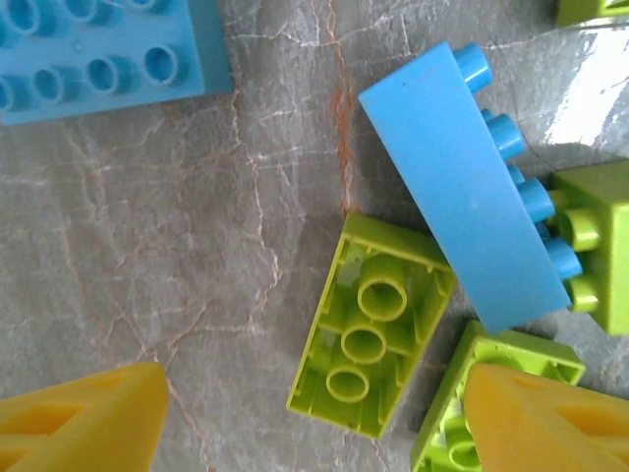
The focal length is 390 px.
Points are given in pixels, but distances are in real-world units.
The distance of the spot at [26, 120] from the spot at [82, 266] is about 6.0cm.
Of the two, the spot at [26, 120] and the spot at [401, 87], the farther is the spot at [26, 120].
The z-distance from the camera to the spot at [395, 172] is 11.3cm.
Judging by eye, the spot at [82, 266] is 14.8cm from the camera.
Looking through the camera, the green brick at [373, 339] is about 11.6cm away.
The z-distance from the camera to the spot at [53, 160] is 13.3cm.
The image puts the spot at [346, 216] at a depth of 12.0cm.
